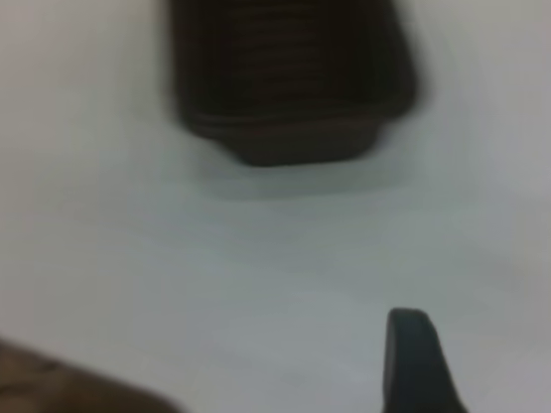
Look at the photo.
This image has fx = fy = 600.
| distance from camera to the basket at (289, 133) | 443 mm |
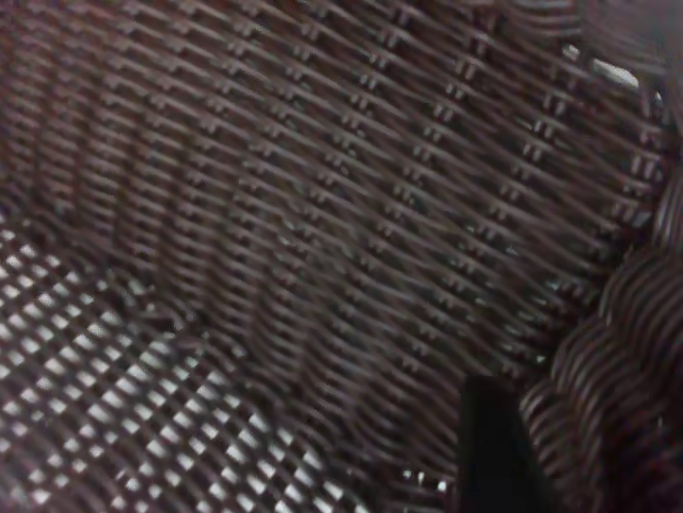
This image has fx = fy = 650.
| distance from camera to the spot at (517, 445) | 100 mm |
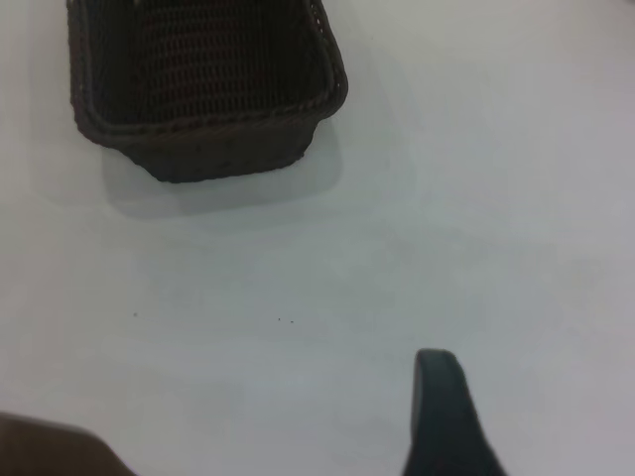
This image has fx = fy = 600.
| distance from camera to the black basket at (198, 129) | 425 mm |
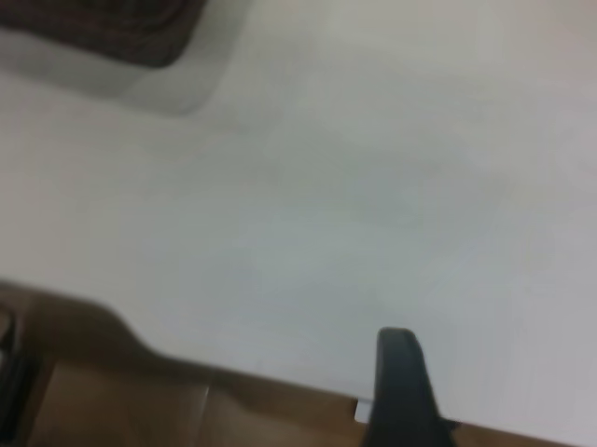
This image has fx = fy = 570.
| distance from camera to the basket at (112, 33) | 368 mm |
